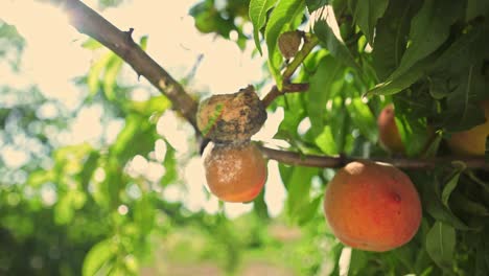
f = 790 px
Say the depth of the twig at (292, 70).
55.0 centimeters, roughly.
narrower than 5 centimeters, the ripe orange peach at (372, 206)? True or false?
false
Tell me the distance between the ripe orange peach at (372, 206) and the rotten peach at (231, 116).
Approximately 12.5 centimeters.
